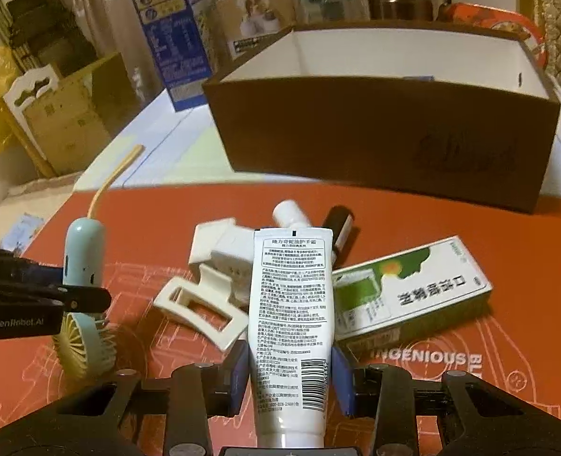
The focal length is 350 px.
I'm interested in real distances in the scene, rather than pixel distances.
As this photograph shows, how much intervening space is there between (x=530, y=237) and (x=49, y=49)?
2.098 metres

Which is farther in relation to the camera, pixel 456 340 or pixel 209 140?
pixel 209 140

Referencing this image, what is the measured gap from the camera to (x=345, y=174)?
1.173 feet

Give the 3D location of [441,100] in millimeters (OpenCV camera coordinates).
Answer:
(128, -106, 253)

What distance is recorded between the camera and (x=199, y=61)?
21.90 inches

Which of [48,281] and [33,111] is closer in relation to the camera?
[48,281]

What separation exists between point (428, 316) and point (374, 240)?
106 millimetres

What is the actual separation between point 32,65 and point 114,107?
29.40 inches

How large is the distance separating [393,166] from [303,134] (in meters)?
0.092

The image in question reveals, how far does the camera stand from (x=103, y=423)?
58 millimetres

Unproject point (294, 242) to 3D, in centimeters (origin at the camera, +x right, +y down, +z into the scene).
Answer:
(0.7, 0.7, 17.1)

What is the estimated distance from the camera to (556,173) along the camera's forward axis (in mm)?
310

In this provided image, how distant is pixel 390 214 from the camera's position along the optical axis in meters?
0.322

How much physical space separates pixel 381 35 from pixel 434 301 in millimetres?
406

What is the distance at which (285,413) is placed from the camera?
12.2 centimetres

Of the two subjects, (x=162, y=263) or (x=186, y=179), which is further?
(x=186, y=179)

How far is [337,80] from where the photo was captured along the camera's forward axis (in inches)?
11.14

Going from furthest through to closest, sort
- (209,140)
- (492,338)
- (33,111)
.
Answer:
1. (33,111)
2. (209,140)
3. (492,338)

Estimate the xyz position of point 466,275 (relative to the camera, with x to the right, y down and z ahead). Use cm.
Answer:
(12.6, 3.0, 21.5)

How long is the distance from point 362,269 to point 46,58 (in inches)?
77.57

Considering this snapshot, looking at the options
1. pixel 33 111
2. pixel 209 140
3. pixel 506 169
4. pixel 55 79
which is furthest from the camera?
pixel 55 79

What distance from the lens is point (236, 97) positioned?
0.340 meters

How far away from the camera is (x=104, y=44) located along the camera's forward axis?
5.338 ft
